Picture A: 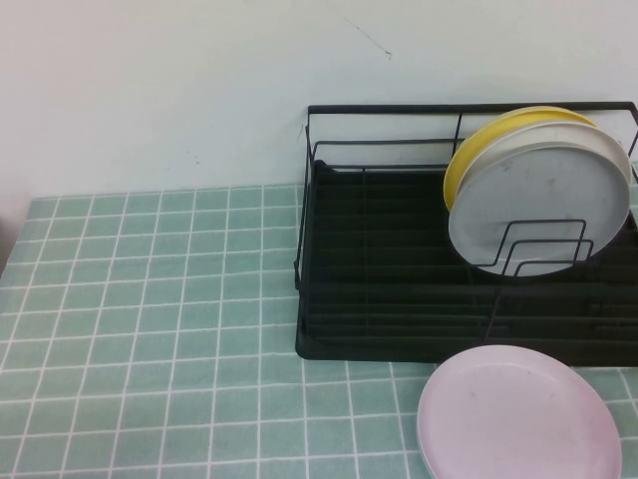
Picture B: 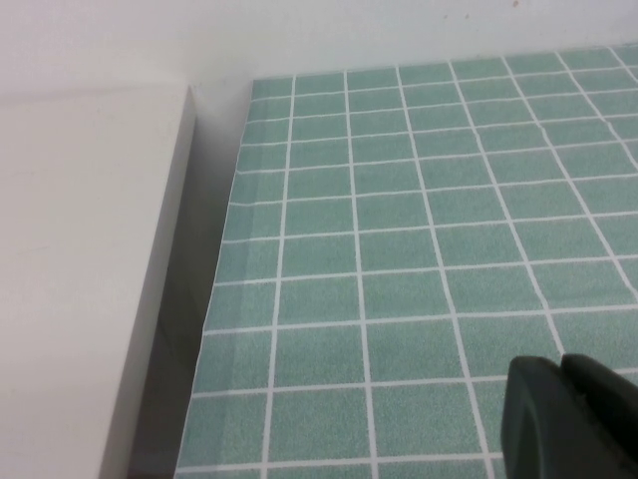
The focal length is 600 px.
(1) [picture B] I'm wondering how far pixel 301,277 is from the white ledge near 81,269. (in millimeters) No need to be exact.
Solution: About 135 mm.
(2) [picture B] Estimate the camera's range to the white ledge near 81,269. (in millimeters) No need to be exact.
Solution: The depth is 373 mm.
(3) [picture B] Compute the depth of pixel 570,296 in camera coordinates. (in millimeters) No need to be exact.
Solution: Maybe 332 mm.
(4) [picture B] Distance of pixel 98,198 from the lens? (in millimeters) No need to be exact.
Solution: It's about 434 mm away.
